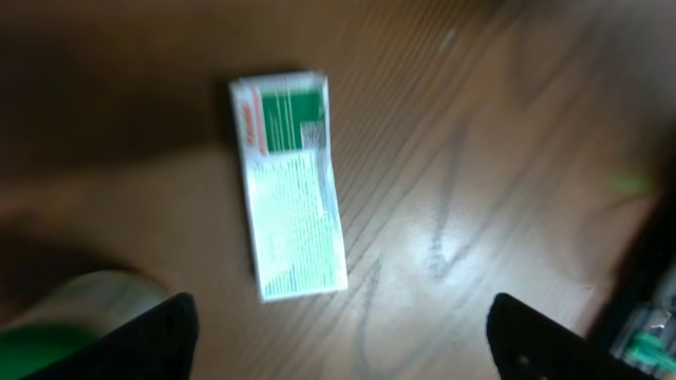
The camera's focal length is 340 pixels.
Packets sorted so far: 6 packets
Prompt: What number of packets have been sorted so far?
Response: 6 packets

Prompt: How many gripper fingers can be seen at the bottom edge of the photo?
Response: There are two gripper fingers.

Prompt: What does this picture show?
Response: A gripper's black fingers are above a brown wood-grain surface where a small white and green printed packet lies, with blurry objects near the edges.

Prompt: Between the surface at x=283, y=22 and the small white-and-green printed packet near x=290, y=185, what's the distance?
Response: 9.6 cm

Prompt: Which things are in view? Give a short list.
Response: Printed packet, wooden surface, gripper fingers, blurry green-and-white object, dark object at the right

